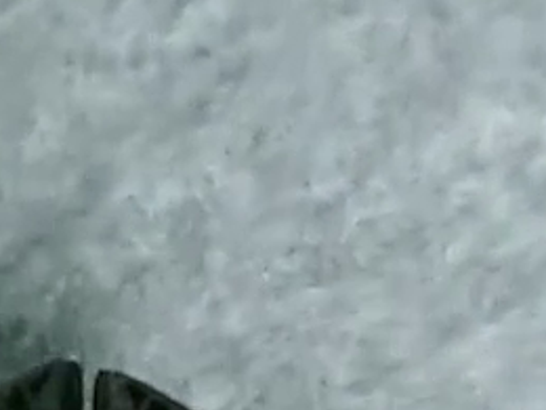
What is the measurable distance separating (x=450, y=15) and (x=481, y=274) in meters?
0.038

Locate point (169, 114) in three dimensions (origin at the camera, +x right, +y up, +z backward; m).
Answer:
(-0.015, 0.013, -0.138)

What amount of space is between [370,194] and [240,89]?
0.96 inches

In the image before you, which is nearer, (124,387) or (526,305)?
(124,387)

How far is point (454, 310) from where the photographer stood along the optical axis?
0.140 meters

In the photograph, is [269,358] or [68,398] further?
[269,358]

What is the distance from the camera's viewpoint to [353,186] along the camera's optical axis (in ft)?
0.459

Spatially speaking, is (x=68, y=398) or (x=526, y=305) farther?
(x=526, y=305)

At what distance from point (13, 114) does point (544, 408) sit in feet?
0.284

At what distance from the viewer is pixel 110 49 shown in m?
0.138

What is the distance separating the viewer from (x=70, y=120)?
13.6 cm

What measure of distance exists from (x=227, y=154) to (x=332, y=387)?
1.44 inches

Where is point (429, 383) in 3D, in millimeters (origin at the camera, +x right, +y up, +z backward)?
(22, -25, -138)

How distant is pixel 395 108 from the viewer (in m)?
0.142

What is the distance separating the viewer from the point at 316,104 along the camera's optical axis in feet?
0.461

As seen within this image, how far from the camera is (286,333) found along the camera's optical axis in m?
0.136

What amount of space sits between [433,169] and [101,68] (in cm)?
5.1

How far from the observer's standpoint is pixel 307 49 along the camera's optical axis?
142 mm

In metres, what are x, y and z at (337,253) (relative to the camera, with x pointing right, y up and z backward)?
(0.009, -0.007, -0.138)

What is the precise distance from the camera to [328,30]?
5.61 inches
